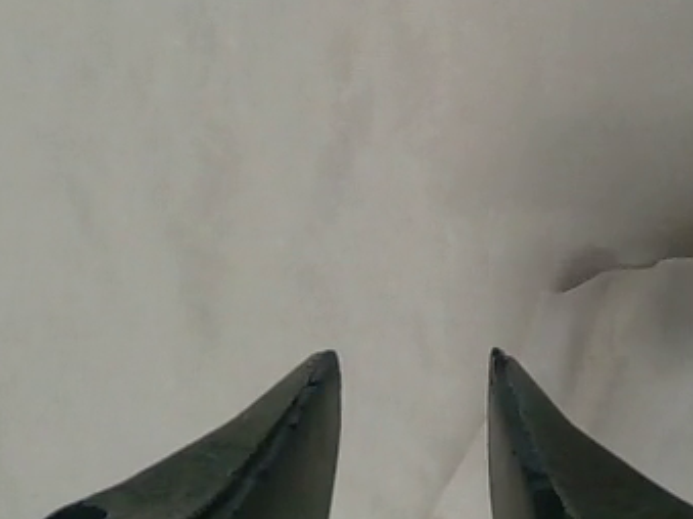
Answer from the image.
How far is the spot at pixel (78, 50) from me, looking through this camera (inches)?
8.3 in.

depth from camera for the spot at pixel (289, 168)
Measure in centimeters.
20.4 cm.

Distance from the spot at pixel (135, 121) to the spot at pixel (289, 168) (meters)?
0.042 m.

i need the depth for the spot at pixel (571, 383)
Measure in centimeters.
20.2 cm.

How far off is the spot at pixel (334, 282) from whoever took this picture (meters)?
0.211 m.

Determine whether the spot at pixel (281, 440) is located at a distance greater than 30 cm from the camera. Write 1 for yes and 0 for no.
0

